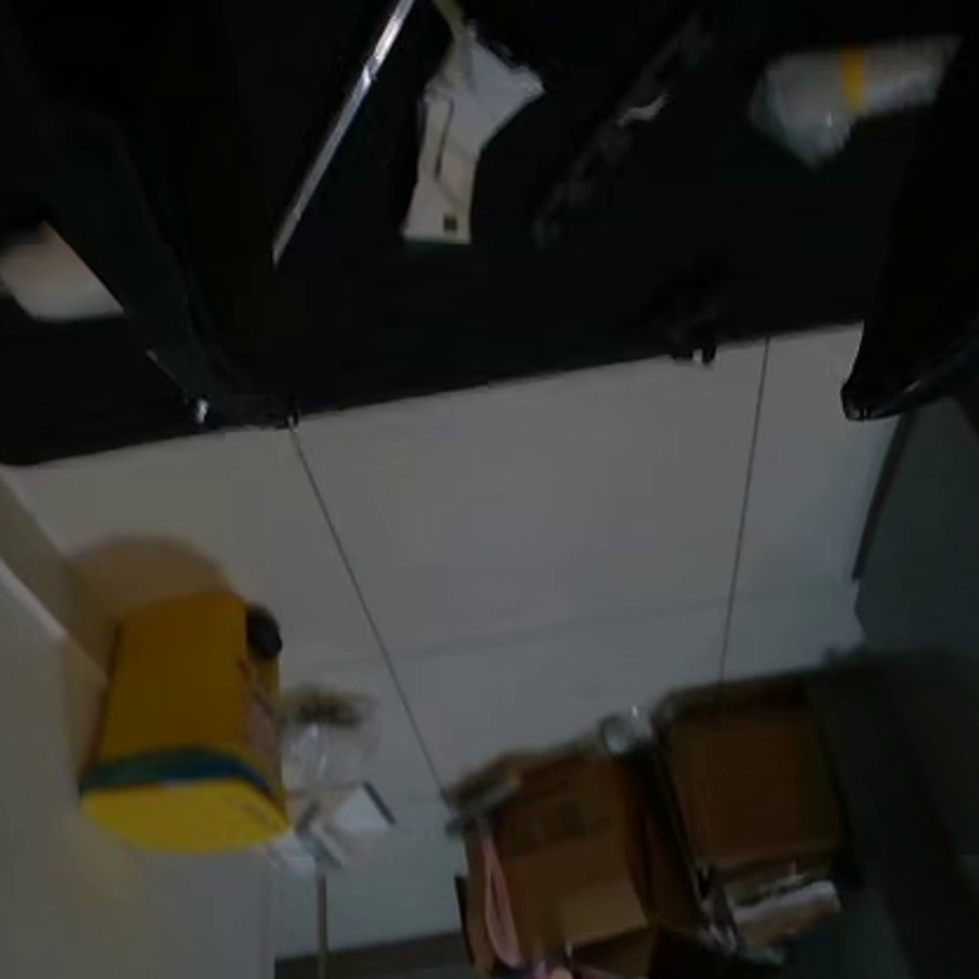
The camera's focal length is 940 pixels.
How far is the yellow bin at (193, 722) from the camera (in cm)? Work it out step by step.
True size: about 21.5 cm
Opposite edges: (101, 727), (277, 718)
Size in the image = sqrt((277 - 101)^2 + (727 - 718)^2) = 176 px
Distance from the camera = focal length * true size / size in the image = 940 * 21.5 / 176 = 114.8 cm
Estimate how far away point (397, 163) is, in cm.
78.7
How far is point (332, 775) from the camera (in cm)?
147.7
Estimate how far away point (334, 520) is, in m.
1.145
